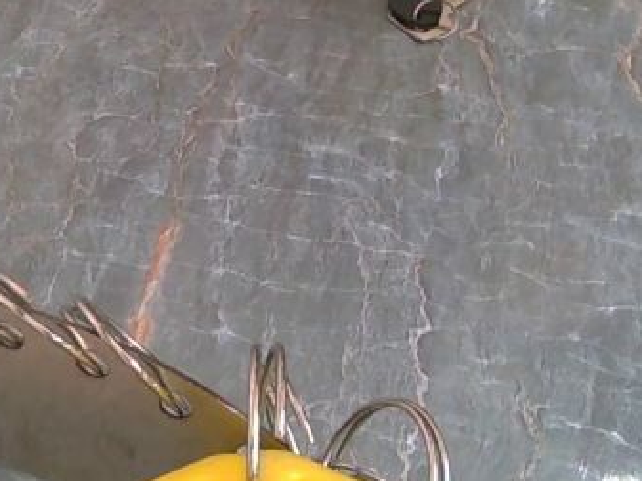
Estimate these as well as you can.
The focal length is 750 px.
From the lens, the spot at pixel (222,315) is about 22.8 cm away.
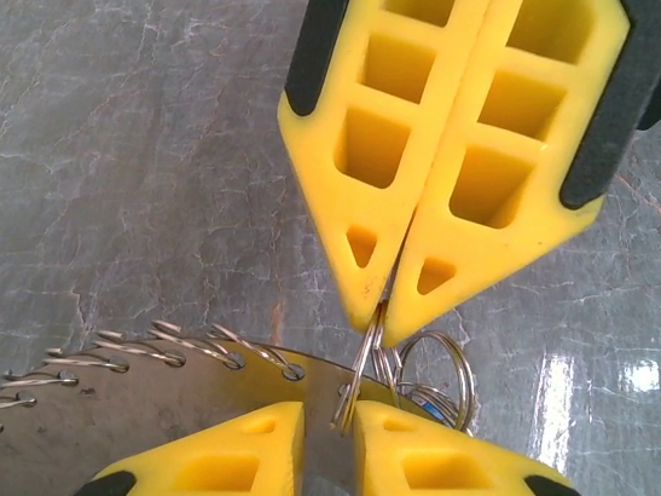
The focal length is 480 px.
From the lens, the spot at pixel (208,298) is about 22.1 cm away.
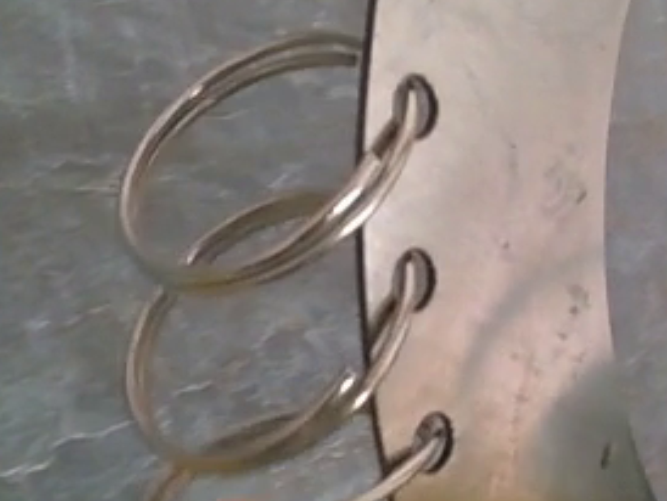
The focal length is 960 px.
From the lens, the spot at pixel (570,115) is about 8.6 cm away.
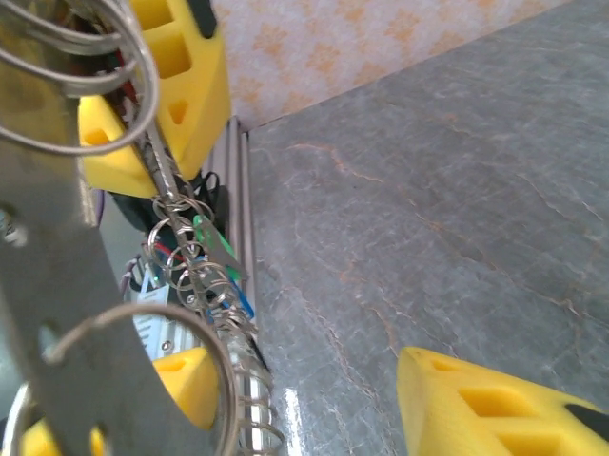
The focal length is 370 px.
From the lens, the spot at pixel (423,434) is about 7.5 cm away.
